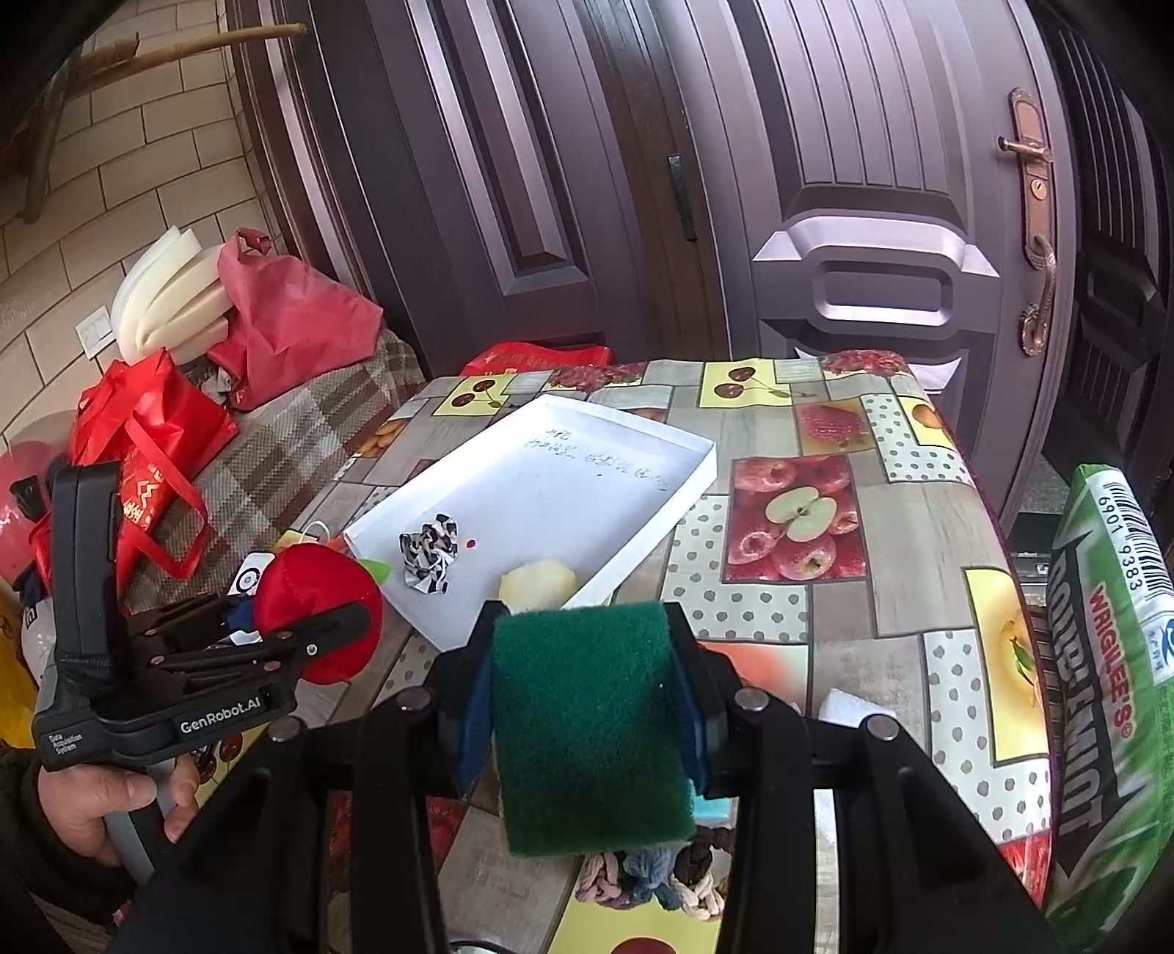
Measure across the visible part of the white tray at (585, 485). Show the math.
Real size ≈ 31.9 cm
Edges: (403, 616), (667, 425)
Apparent size = √((667 - 403)² + (616 - 425)²) = 326 px
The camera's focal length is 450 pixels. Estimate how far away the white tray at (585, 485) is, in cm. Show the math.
Distance from the camera = focal length · real size / apparent size = 450 · 31.9 / 326 = 44.0 cm
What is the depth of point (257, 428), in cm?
59.2
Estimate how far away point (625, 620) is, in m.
0.101
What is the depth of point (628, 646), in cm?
9.7
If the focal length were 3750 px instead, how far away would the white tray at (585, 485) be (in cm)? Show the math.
Distance from the camera = focal length · real size / apparent size = 3750 · 31.9 / 326 = 366.9 cm
